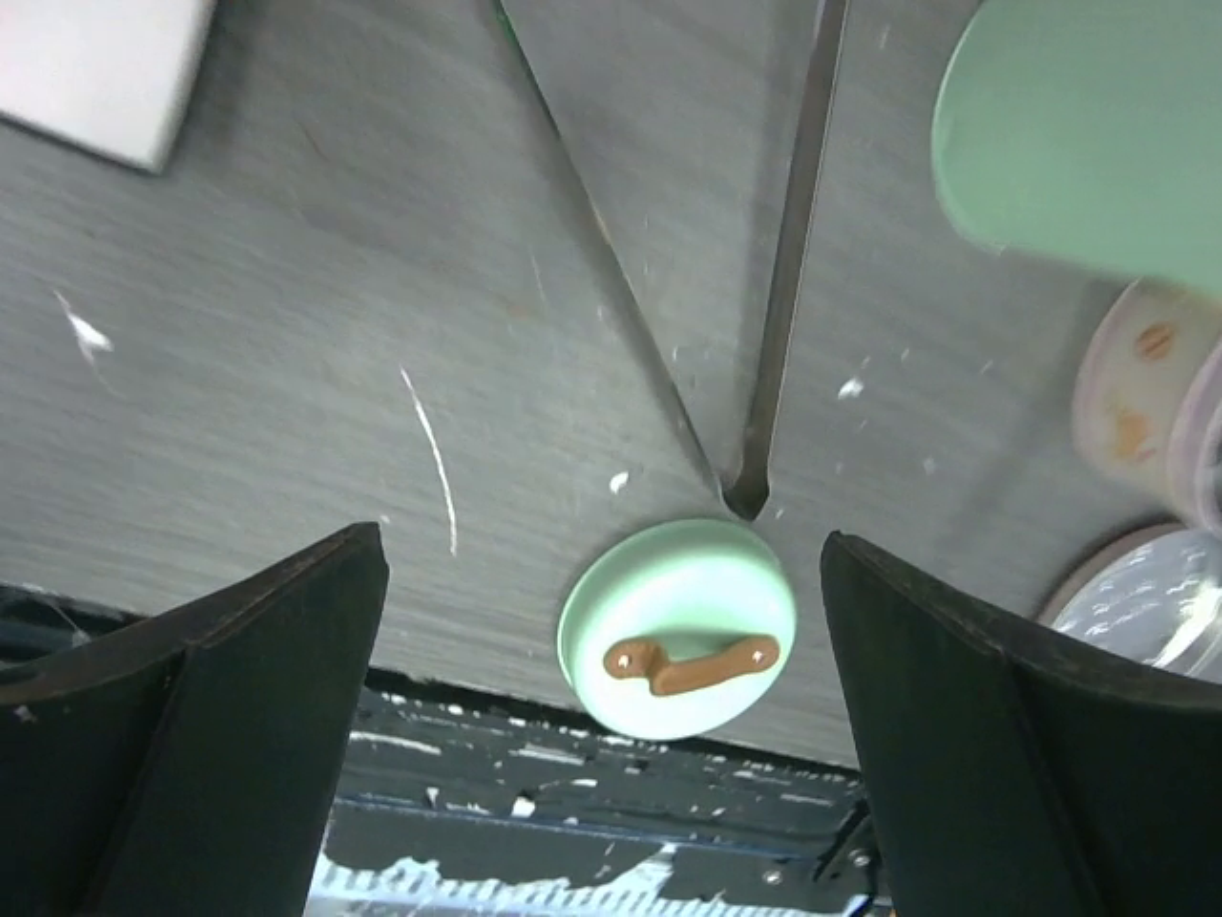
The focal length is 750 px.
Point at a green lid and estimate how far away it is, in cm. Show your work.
Location: (676, 625)
Edge pixels: (571, 683), (783, 577)
Span in pixels = sqrt((783 - 571)^2 + (683 - 577)^2) = 237 px
Physical span: about 10.4 cm
Distance from the camera = focal length * physical span / span in pixels = 750 * 10.4 / 237 = 32.9 cm
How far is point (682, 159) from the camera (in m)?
0.26
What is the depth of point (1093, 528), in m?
0.41
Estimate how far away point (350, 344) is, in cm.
25.9
